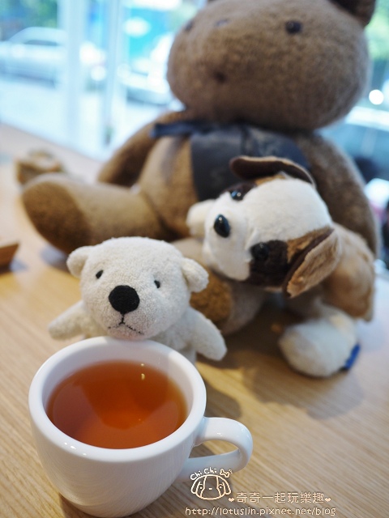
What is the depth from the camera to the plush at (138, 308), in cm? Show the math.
Edge pixels: (51, 322), (225, 354)
Physical span across the view ≈ 12.4 cm
Span in the image = √((225 - 51)² + (354 - 322)²) = 177 px
Focal length ≈ 420 px
Distance from the camera = focal length × physical span / span in the image = 420 × 12.4 / 177 = 29.4 cm
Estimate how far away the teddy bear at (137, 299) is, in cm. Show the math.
Edge pixels: (50, 323), (225, 354)
Physical span across the view ≈ 12.5 cm
Span in the image = √((225 - 50)² + (354 - 323)²) = 178 px
Distance from the camera = focal length × physical span / span in the image = 420 × 12.5 / 178 = 29.5 cm
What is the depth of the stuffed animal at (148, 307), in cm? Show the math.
Edge pixels: (50, 323), (225, 354)
Physical span across the view ≈ 12.4 cm
Span in the image = √((225 - 50)² + (354 - 323)²) = 178 px
Distance from the camera = focal length × physical span / span in the image = 420 × 12.4 / 178 = 29.3 cm
